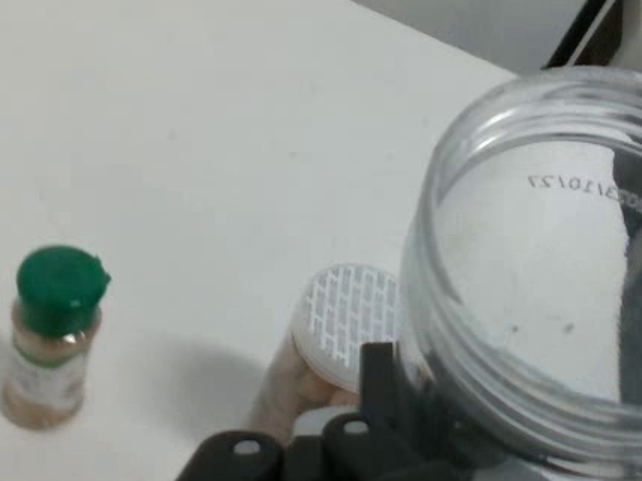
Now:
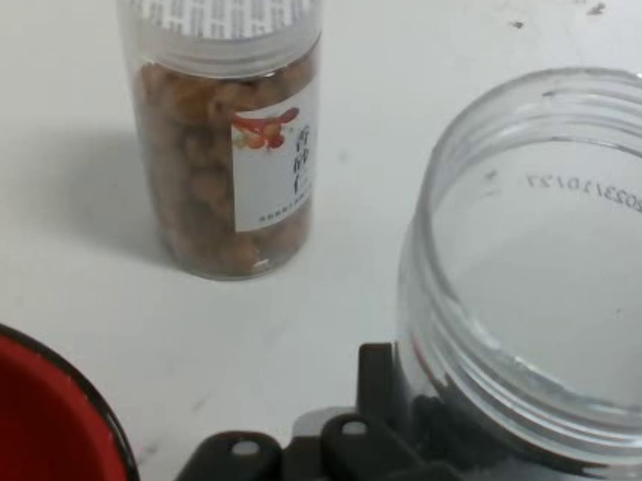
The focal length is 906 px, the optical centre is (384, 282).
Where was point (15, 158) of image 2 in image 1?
[145, 359]
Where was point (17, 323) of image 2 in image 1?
out of view
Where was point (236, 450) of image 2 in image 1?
on the gripper
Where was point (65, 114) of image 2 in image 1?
[184, 329]
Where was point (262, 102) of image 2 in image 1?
hidden
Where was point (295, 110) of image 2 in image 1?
hidden
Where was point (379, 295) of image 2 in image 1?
out of view
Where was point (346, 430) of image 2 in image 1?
on the gripper
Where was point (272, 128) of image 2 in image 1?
hidden
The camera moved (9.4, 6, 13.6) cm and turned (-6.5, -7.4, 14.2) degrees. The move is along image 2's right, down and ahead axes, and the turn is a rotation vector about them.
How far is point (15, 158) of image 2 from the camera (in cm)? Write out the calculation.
Match in image 1: (145, 359)
Lens distortion: small
With the camera's turn undone = (145, 359) rotated by (6.5, 7.4, -14.2) degrees = (279, 297)
Parallax in x = 279 - 15 = 264 px
Pixels from centre = 279 - 384 = -105 px
Depth = (focal length · move right - pixels from centre · move ahead) / parallax = (906 · 9.4 - (-105) · 13.6) / 264 = (8516.4 - (-1428)) / 264 = 9944.4 / 264 = 37.7 cm
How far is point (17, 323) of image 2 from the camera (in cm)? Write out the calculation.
Match in image 1: out of view, so can't triangulate
Depth ≈ 33.5 cm
